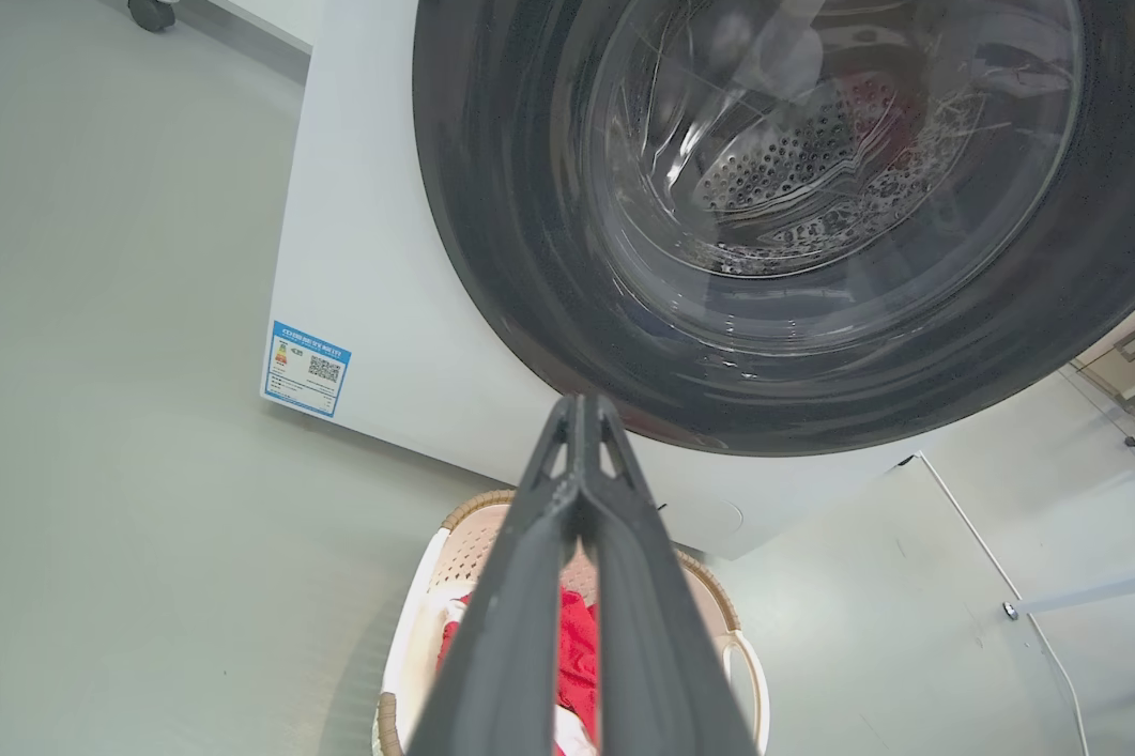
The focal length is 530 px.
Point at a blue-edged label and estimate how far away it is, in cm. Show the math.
Position in the image: (305, 367)
Edges: (269, 357), (342, 382)
Size in pixels = sqrt((342 - 269)^2 + (382 - 357)^2) = 77 px
Actual size: about 7.5 cm
Distance from the camera = focal length * actual size / size in pixels = 530 * 7.5 / 77 = 51.6 cm
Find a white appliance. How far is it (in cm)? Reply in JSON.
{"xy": [390, 361], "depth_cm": 49.9}
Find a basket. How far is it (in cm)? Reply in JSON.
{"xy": [458, 549], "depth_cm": 45.5}
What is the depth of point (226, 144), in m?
0.78
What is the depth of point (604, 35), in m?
0.29
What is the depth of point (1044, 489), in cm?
156.1
